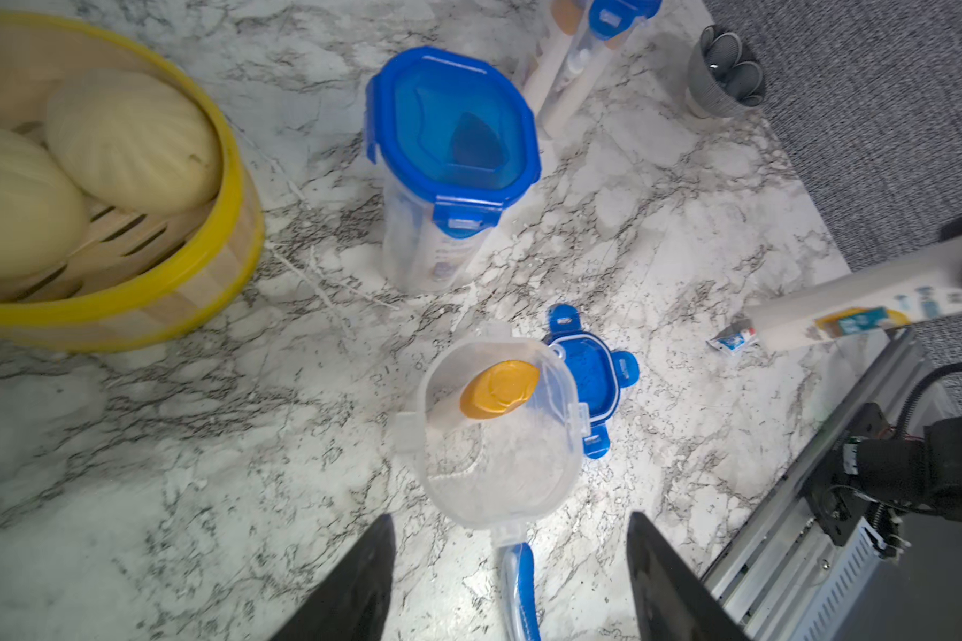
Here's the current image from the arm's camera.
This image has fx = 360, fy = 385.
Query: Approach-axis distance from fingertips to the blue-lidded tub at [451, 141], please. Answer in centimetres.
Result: 12.8 cm
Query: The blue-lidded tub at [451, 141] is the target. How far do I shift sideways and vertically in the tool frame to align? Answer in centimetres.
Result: Left 2.5 cm, then up 8.5 cm
